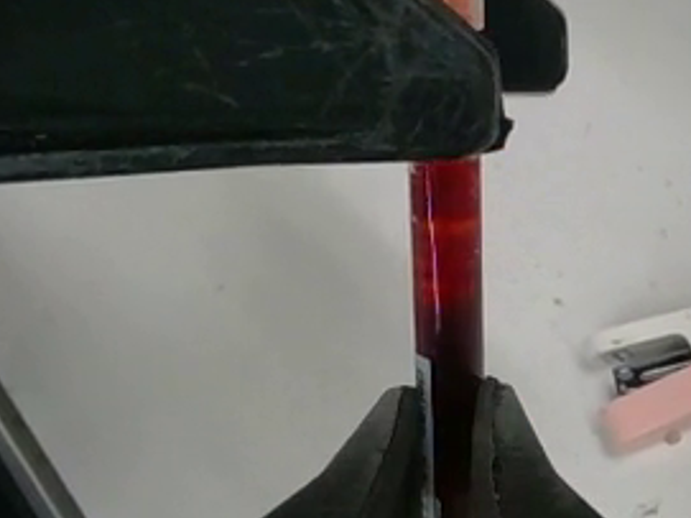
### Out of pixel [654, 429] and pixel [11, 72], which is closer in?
pixel [11, 72]

